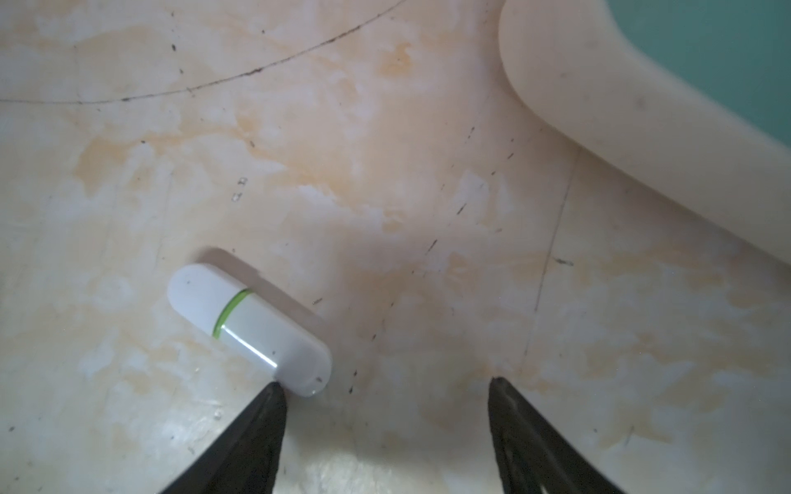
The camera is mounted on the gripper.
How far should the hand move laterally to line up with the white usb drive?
Left by 0.047m.
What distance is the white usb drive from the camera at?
~0.093m.
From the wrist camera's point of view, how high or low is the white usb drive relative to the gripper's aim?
Up by 0.021m.
